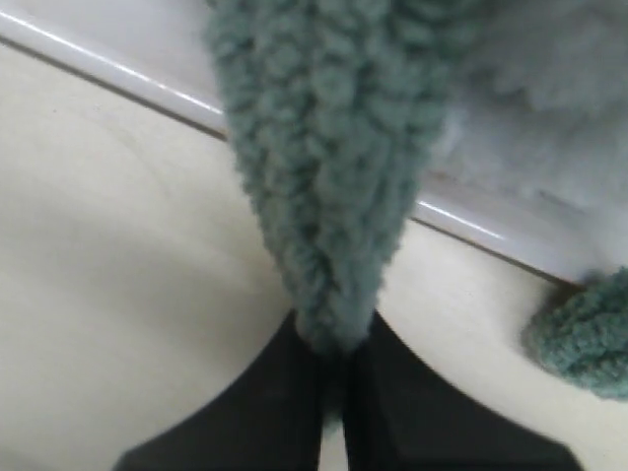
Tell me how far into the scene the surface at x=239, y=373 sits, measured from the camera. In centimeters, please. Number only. 14
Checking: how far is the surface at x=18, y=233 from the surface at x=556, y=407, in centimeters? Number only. 16
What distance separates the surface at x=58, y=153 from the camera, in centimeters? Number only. 13
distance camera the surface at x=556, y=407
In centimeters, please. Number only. 16
